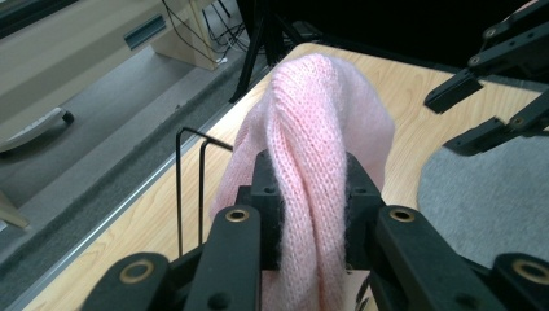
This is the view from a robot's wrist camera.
In the real scene, the pink hat near (x=311, y=161) and the point at (x=474, y=176) are separated by thirty-three centimetres, point to point.
As the crow flies, the point at (x=376, y=38) to the point at (x=434, y=115) is one hundred eight centimetres.
From the point at (x=149, y=140) to the point at (x=190, y=267) it is one hundred forty centimetres.
